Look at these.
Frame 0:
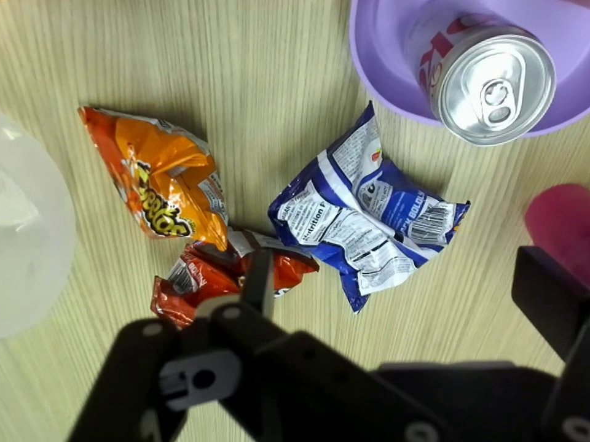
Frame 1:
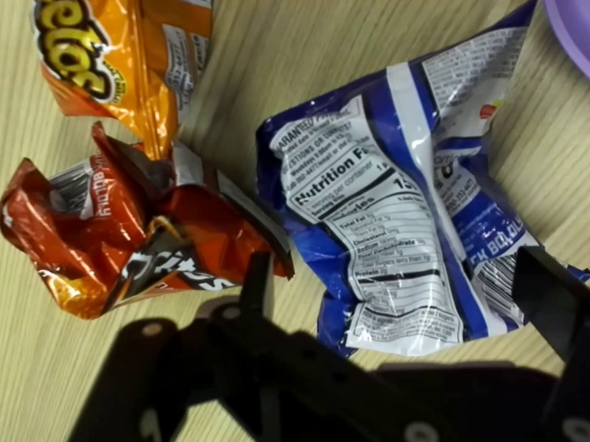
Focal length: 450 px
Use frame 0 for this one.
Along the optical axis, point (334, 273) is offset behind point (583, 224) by 10.9 centimeters.
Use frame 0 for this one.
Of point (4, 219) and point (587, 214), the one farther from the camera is point (4, 219).
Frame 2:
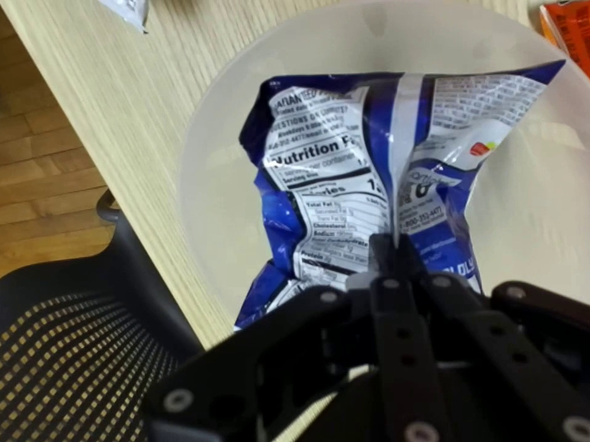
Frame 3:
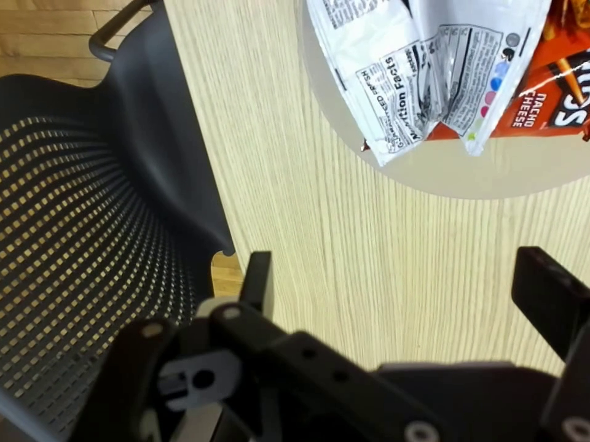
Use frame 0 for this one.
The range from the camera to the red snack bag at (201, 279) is 37.7 centimeters.
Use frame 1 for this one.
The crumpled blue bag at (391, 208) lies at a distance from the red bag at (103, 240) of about 13.5 centimeters.
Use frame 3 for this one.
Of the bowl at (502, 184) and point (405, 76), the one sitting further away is the bowl at (502, 184).
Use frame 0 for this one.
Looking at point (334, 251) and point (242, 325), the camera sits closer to point (242, 325).
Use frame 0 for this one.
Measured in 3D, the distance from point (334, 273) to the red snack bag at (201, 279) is 12.3 centimeters.
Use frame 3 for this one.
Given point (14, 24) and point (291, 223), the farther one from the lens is point (14, 24).
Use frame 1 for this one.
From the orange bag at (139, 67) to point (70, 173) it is 8.2 centimeters.
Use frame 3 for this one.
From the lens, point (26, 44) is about 122.6 centimeters away.
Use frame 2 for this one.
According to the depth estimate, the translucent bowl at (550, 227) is 27.8 centimeters from the camera.
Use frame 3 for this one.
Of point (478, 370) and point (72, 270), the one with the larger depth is point (72, 270).
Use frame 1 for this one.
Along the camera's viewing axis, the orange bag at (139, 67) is 16.8 centimeters out.
